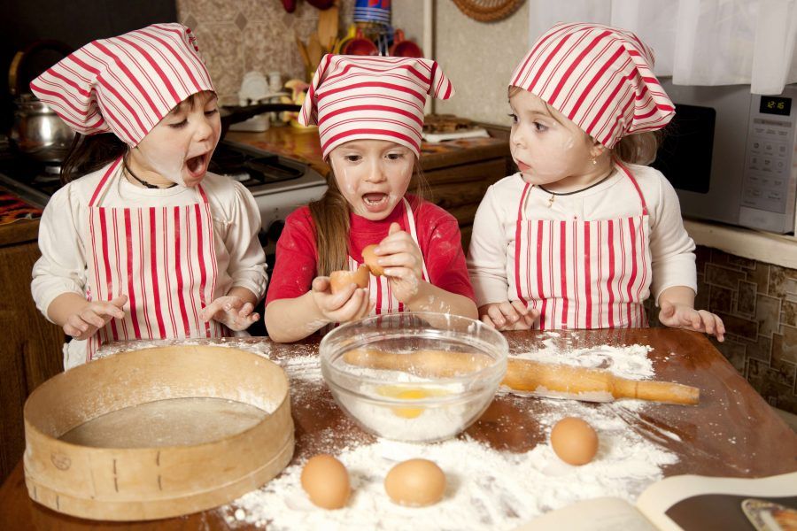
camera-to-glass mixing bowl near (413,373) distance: 1.26 m
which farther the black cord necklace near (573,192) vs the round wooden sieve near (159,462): The black cord necklace
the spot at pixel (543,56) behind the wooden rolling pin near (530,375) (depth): 0.28 m
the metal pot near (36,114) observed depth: 2.07 m
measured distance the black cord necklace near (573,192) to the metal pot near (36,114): 1.01 m
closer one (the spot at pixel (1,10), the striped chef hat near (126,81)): The striped chef hat near (126,81)
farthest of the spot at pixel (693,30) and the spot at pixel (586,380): The spot at pixel (693,30)
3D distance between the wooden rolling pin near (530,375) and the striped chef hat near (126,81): 0.65 m
